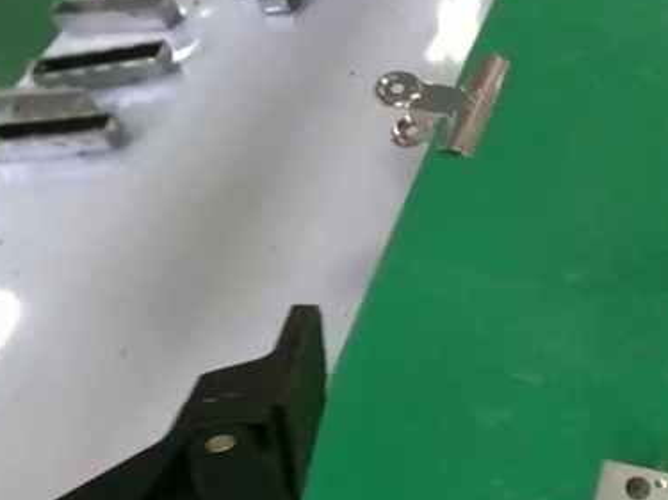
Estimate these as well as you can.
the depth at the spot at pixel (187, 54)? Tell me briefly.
71.7 centimeters.
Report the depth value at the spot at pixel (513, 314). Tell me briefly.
About 31.6 centimeters from the camera.
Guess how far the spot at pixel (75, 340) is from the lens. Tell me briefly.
Around 54.8 centimeters.
